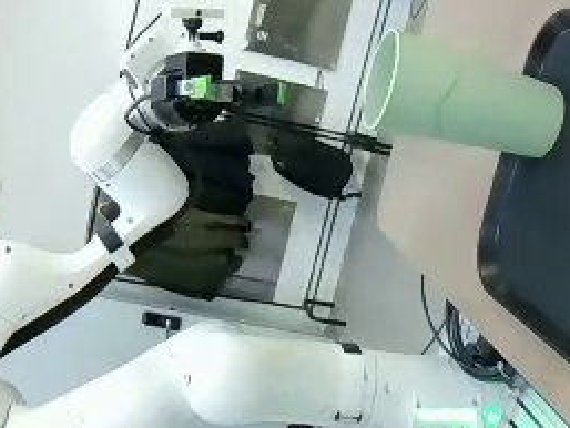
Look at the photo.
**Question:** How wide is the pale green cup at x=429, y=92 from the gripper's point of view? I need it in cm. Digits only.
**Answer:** 6.9

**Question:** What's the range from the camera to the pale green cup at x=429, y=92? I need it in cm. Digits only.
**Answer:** 62.2

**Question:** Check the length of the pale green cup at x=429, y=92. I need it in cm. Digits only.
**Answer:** 16.8

